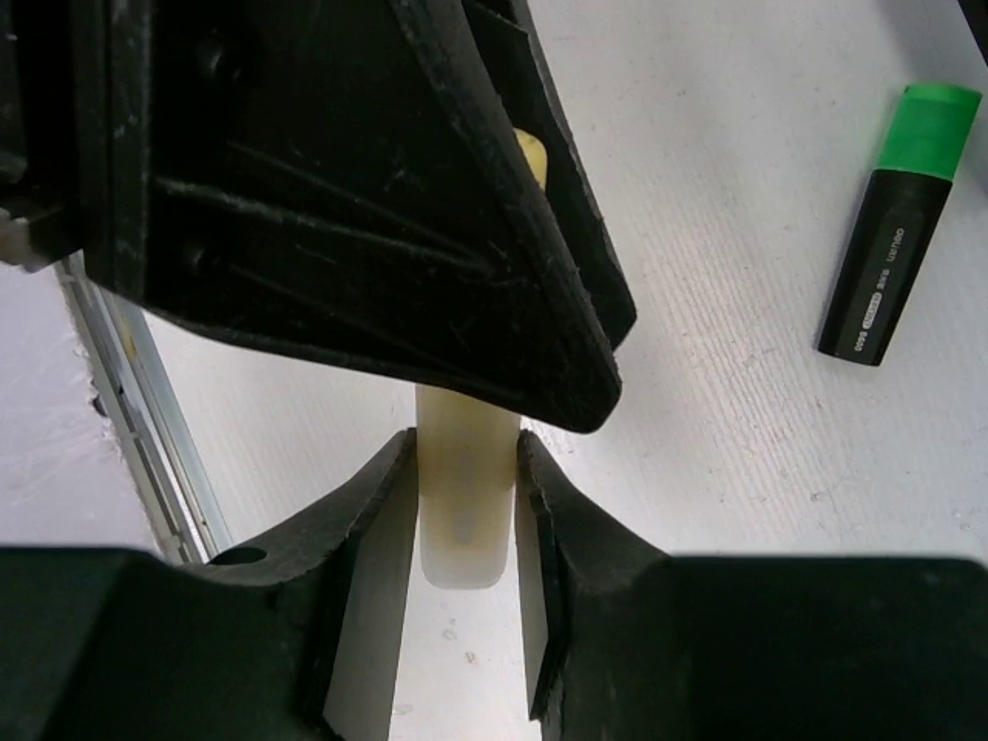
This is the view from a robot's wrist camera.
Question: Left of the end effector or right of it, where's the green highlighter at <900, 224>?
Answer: right

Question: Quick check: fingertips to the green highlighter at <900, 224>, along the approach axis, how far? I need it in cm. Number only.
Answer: 10.7

